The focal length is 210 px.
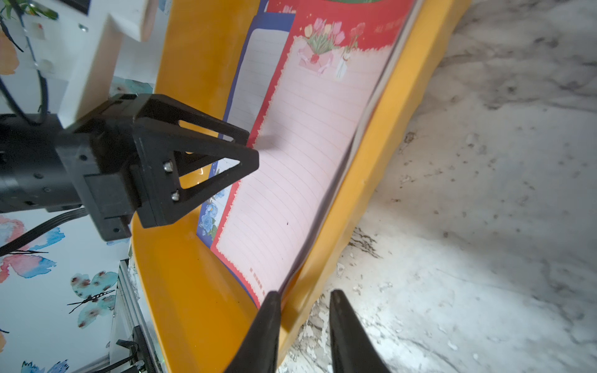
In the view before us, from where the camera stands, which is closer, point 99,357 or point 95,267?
point 95,267

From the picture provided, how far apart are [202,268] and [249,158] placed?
0.524ft

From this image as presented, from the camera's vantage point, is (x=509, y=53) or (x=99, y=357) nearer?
(x=509, y=53)

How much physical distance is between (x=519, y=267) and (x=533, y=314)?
2.0cm

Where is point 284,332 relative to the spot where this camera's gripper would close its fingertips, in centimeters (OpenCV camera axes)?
(-0.8, 1.2, 0.0)

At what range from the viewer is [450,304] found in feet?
0.38

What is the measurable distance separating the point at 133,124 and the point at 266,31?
13.6cm

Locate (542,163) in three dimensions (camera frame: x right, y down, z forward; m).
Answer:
(0.113, -0.009, 0.097)

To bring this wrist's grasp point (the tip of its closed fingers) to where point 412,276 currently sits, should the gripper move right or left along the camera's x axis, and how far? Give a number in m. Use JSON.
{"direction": "right", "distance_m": 0.069}

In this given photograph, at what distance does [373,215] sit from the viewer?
0.14m

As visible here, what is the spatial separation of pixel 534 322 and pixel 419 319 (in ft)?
0.16

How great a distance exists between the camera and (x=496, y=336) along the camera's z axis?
0.10m

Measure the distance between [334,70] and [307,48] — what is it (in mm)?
32

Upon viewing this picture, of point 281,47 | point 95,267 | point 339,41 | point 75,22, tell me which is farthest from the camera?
point 95,267

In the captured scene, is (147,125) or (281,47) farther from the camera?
(281,47)

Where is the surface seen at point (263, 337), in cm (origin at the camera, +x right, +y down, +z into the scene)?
(-1.2, 4.6, 6.7)

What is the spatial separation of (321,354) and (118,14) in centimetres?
23.5

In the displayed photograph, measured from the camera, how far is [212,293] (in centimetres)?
22.0

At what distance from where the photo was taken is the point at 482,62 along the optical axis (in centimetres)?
11.2

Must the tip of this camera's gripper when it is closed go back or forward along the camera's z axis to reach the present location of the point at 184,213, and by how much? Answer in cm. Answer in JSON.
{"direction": "forward", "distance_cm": 3.8}

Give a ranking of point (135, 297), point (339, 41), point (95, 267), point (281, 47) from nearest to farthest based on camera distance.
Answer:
point (339, 41) < point (281, 47) < point (135, 297) < point (95, 267)

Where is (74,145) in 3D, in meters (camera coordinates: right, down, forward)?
(-0.098, -0.016, 0.090)

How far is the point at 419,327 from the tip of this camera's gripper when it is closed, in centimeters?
8.3

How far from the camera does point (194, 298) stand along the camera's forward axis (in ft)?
0.70

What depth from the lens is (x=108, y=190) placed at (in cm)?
10.2

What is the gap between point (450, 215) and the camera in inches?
4.66

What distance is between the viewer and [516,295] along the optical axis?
0.10m
